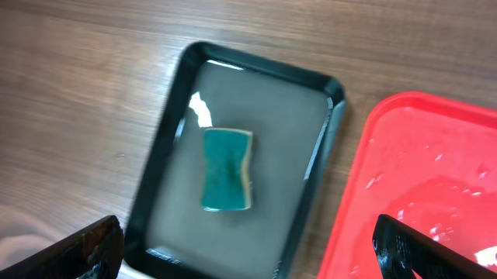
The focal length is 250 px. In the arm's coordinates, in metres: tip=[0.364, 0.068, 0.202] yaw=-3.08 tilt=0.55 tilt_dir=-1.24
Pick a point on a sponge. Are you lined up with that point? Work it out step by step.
Sponge: pixel (227, 196)
Where the gripper would land: (275, 180)
Gap right in the image ≈ -0.051 m
Gap up in the image ≈ -0.016 m
Image right, in the arm's axes = (cos(yaw), sin(yaw)) = (cos(-3.08), sin(-3.08)) = (-0.998, -0.062)
Image up, in the arm's axes = (-sin(yaw), cos(yaw)) = (0.062, -0.998)
Move = gap right * image right + gap up * image up = -0.051 * (-0.998, -0.062) + (-0.016) * (0.062, -0.998) = (0.050, 0.019) m
New position = tip + move = (0.364, 0.068) + (0.050, 0.019) = (0.414, 0.087) m
Distance to move = sqrt(0.050^2 + 0.019^2) = 0.053 m
Lined up (within 0.02 m)? 0.053 >= 0.02, so no
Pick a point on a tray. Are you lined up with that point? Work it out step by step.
Tray: pixel (238, 91)
Where the gripper would land: (275, 180)
Gap right in the image ≈ -0.045 m
Gap up in the image ≈ 0.108 m
Image right, in the arm's axes = (cos(yaw), sin(yaw)) = (cos(-3.08), sin(-3.08)) = (-0.998, -0.062)
Image up, in the arm's axes = (-sin(yaw), cos(yaw)) = (0.062, -0.998)
Move = gap right * image right + gap up * image up = -0.045 * (-0.998, -0.062) + 0.108 * (0.062, -0.998) = (0.052, -0.105) m
New position = tip + move = (0.364, 0.068) + (0.052, -0.105) = (0.416, -0.037) m
Distance to move = sqrt(0.052^2 + (-0.105)^2) = 0.117 m
Lined up (within 0.02 m)? 0.117 >= 0.02, so no
